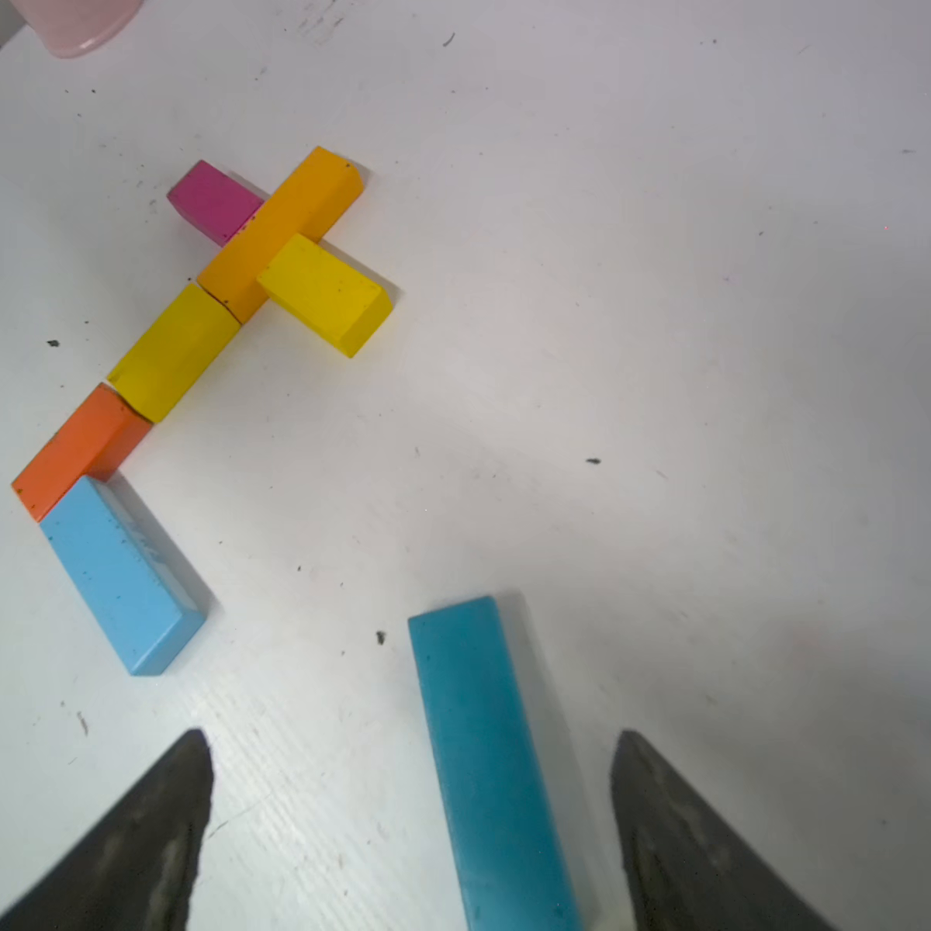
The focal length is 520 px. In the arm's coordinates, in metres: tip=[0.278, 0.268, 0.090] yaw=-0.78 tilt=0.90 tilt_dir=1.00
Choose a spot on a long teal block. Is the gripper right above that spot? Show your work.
Long teal block: pixel (501, 828)
Spot straight below the gripper: (459, 738)
Gap right in the image ≈ 0.011 m
Gap up in the image ≈ -0.021 m
Image right, in the arm's axes = (cos(yaw), sin(yaw)) = (cos(-0.78), sin(-0.78)) = (0.711, -0.703)
Image up, in the arm's axes = (-sin(yaw), cos(yaw)) = (0.703, 0.711)
Move = gap right × image right + gap up × image up = 0.011 × (0.711, -0.703) + (-0.021) × (0.703, 0.711) = (-0.007, -0.023) m
Goal = tip + move = (0.278, 0.268) + (-0.007, -0.023) = (0.271, 0.245) m
Length of the move = √((-0.007)² + (-0.023)²) = 0.024 m
Lined up (within 0.02 m)? 0.024 ≥ 0.02, so no
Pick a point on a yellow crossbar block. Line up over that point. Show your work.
Yellow crossbar block: pixel (310, 282)
Spot straight below the gripper: (459, 738)
Gap right in the image ≈ -0.060 m
Gap up in the image ≈ 0.173 m
Image right, in the arm's axes = (cos(yaw), sin(yaw)) = (cos(-0.78), sin(-0.78)) = (0.711, -0.703)
Image up, in the arm's axes = (-sin(yaw), cos(yaw)) = (0.703, 0.711)
Move = gap right × image right + gap up × image up = -0.060 × (0.711, -0.703) + 0.173 × (0.703, 0.711) = (0.079, 0.165) m
Goal = tip + move = (0.278, 0.268) + (0.079, 0.165) = (0.357, 0.433) m
Length of the move = √(0.079² + 0.165²) = 0.183 m
Lined up before moving (within 0.02 m)? 0.183 ≥ 0.02, so no
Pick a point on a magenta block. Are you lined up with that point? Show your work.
Magenta block: pixel (212, 202)
Spot straight below the gripper: (459, 738)
Gap right in the image ≈ -0.122 m
Gap up in the image ≈ 0.237 m
Image right, in the arm's axes = (cos(yaw), sin(yaw)) = (cos(-0.78), sin(-0.78)) = (0.711, -0.703)
Image up, in the arm's axes = (-sin(yaw), cos(yaw)) = (0.703, 0.711)
Move = gap right × image right + gap up × image up = -0.122 × (0.711, -0.703) + 0.237 × (0.703, 0.711) = (0.080, 0.254) m
Goal = tip + move = (0.278, 0.268) + (0.080, 0.254) = (0.358, 0.522) m
Length of the move = √(0.080² + 0.254²) = 0.266 m
Lined up (within 0.02 m)? 0.266 ≥ 0.02, so no
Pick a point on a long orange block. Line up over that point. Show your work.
Long orange block: pixel (103, 431)
Spot straight below the gripper: (459, 738)
Gap right in the image ≈ -0.158 m
Gap up in the image ≈ 0.115 m
Image right, in the arm's axes = (cos(yaw), sin(yaw)) = (cos(-0.78), sin(-0.78)) = (0.711, -0.703)
Image up, in the arm's axes = (-sin(yaw), cos(yaw)) = (0.703, 0.711)
Move = gap right × image right + gap up × image up = -0.158 × (0.711, -0.703) + 0.115 × (0.703, 0.711) = (-0.031, 0.193) m
Goal = tip + move = (0.278, 0.268) + (-0.031, 0.193) = (0.247, 0.461) m
Length of the move = √((-0.031)² + 0.193²) = 0.195 m
Lined up before moving (within 0.02 m)? 0.195 ≥ 0.02, so no
